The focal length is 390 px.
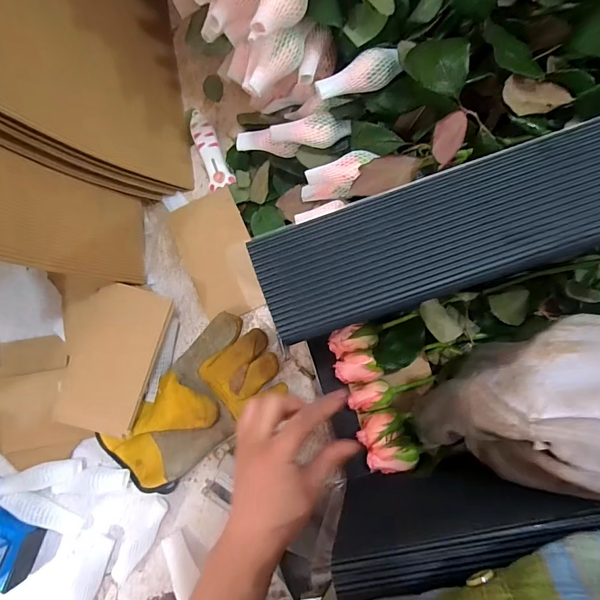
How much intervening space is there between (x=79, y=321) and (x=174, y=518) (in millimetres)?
233

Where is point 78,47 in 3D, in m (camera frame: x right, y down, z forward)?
(-0.206, -0.235, 0.358)

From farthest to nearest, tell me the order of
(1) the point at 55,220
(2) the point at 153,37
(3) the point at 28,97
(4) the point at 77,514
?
(2) the point at 153,37, (4) the point at 77,514, (1) the point at 55,220, (3) the point at 28,97

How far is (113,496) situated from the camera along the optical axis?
415 mm

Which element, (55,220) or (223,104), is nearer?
(55,220)

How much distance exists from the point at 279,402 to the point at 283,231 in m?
0.161

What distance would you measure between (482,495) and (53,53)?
51.2 cm

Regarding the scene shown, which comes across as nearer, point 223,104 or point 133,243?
point 133,243

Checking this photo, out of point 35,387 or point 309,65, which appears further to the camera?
point 35,387

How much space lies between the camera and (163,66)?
1.537ft

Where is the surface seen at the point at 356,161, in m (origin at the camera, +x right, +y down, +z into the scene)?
(0.049, -0.120, 0.336)

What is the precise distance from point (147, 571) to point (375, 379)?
311 millimetres

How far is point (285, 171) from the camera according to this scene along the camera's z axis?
1.343 ft

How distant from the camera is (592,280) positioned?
0.326 metres

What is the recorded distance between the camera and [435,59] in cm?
28.3

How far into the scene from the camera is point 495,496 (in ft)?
0.972

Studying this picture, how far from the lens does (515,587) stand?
153mm

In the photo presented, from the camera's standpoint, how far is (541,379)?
0.620 ft

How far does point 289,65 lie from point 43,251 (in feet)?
0.882

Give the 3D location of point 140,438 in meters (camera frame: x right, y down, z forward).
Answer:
(-0.166, 0.144, 0.402)

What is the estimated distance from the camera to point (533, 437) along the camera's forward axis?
190mm

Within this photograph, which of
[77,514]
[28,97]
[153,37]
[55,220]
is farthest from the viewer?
[153,37]

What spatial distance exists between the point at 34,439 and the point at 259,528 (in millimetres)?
296
